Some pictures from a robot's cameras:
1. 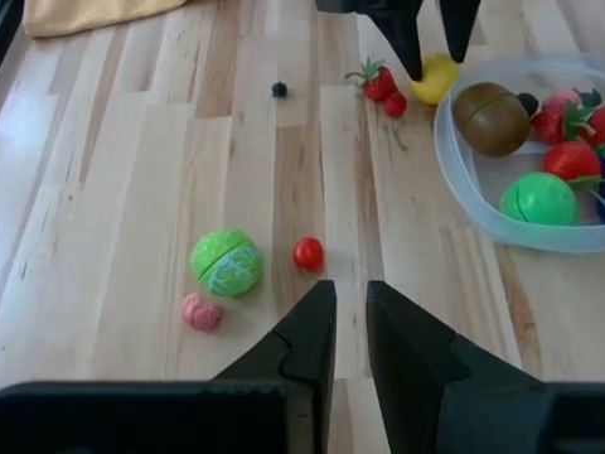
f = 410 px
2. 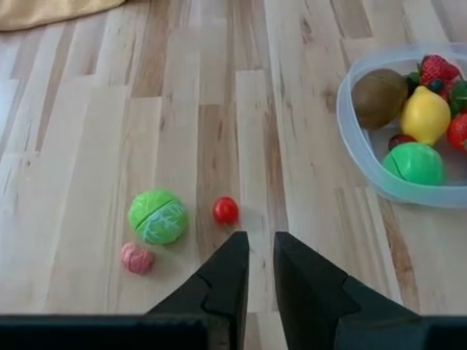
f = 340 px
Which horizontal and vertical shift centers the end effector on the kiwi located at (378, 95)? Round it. Adjust 5 inches right and 1 inch up.
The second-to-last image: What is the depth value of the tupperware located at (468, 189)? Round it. It's 12 inches away.
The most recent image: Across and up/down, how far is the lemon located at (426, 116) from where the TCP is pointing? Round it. Move 6 inches right and 1 inch up.
